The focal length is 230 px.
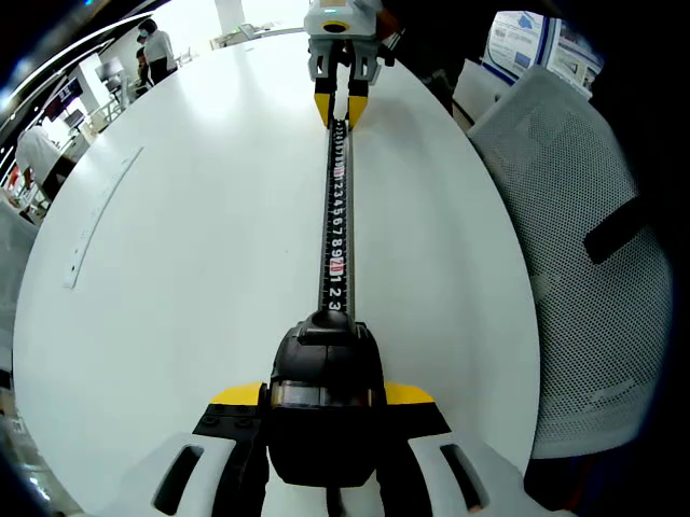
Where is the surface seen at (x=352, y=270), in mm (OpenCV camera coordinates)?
(14, -2, 174)

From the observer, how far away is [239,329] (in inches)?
6.22

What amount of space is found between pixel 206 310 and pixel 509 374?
259mm

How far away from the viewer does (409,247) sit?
7.19 inches

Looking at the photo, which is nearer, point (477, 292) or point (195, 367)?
point (195, 367)

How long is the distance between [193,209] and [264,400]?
0.210m

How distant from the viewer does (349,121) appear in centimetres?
23.5

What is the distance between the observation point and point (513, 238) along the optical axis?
0.616 feet

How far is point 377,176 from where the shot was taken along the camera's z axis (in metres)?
0.216

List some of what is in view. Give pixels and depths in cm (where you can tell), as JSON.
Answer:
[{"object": "case", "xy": [325, 400], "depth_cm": 6.6}, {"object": "grey mesh chair", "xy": [582, 248]}]

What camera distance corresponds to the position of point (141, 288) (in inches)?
6.75

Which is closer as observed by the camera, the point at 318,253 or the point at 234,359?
the point at 234,359

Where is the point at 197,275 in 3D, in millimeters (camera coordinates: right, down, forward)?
(-119, 2, 176)

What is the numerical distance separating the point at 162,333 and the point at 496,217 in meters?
0.350

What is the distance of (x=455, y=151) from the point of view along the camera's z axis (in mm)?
241

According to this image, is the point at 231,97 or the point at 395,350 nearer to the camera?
the point at 395,350

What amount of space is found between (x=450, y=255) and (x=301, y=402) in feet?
0.555

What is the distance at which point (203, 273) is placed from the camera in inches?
6.95
